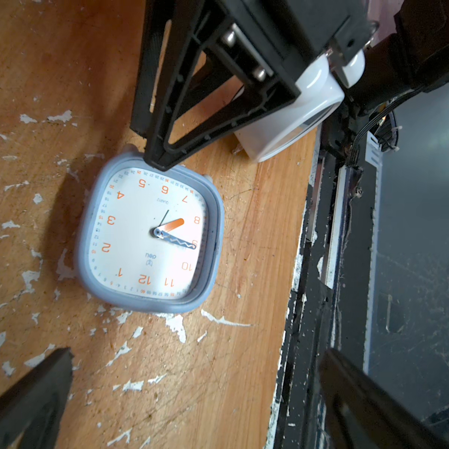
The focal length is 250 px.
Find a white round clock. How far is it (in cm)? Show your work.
Pixel: (147, 251)
Edges: (84, 214), (219, 259)
Apparent size = √((219 − 84)² + (259 − 214)²) = 142 px
Physical size ≈ 9.1 cm
Distance = focal length × physical size / apparent size = 250 × 9.1 / 142 = 16.0 cm
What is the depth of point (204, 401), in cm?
19.1
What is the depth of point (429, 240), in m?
0.375
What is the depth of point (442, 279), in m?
0.376
